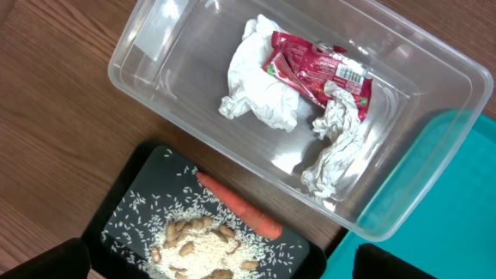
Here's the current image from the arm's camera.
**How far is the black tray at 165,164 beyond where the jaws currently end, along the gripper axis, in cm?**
It's 25.8cm.

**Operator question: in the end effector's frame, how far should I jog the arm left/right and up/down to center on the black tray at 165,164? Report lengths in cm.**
The gripper should go 7.6cm left and 10.2cm down.

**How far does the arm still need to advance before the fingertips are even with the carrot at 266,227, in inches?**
Around 7.9in forward.

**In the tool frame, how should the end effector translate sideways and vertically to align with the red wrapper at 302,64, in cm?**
The gripper should go 8.9cm right and 2.7cm up.

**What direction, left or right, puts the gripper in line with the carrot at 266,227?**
Right!

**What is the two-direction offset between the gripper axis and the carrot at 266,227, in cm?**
The gripper should go 5.5cm right and 15.8cm down.

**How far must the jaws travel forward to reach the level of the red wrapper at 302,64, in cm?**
It's 25.0cm.

